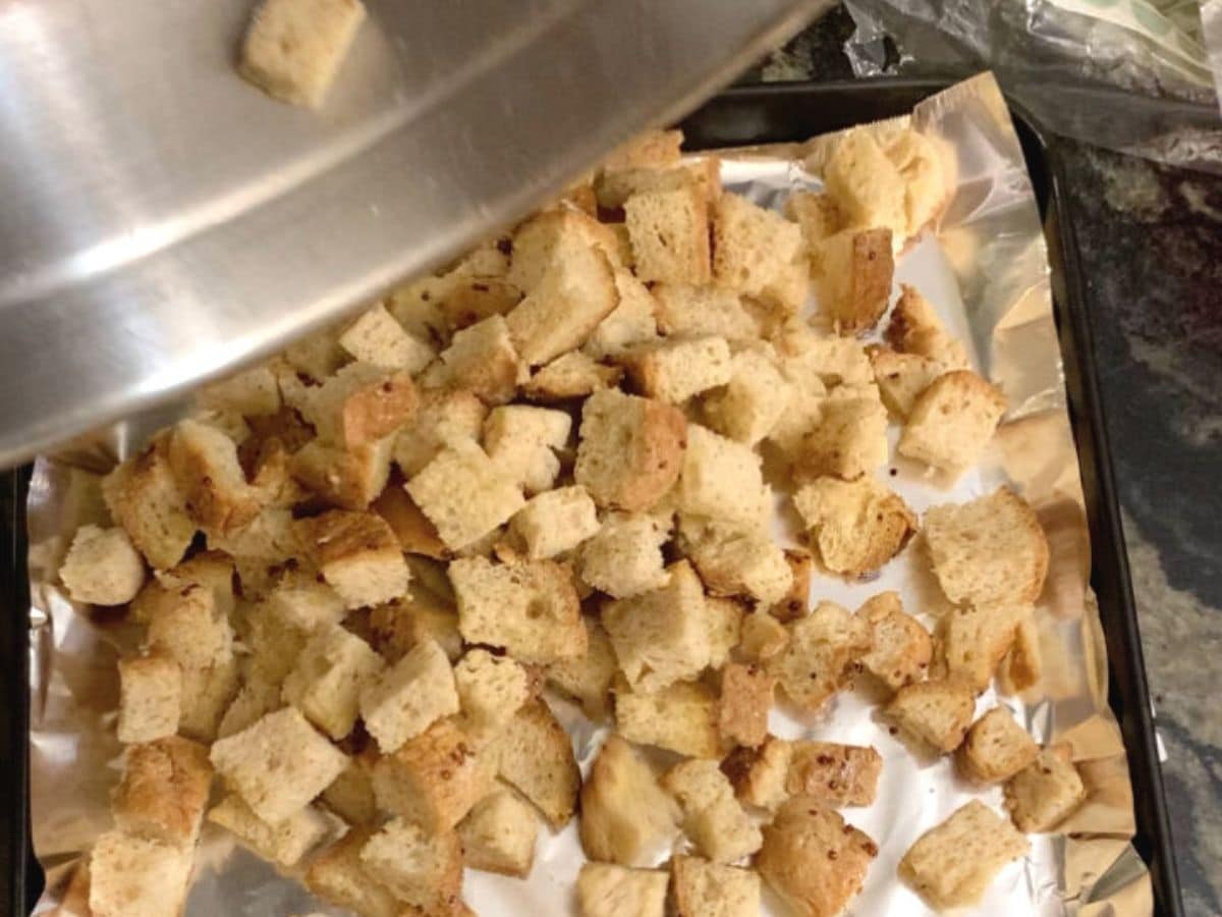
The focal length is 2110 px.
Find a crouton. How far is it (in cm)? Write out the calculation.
Location: (275, 766)
Endpoints: (213, 765), (347, 762)
Span in pixels = sqrt((347 - 213)**2 + (765 - 762)**2) = 134 px
Actual span ~ 2.8 cm
Distance from the camera = focal length * actual span / span in pixels = 2110 * 2.8 / 134 = 44.1 cm
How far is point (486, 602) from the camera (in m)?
0.454
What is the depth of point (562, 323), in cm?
47.1
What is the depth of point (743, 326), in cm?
50.1
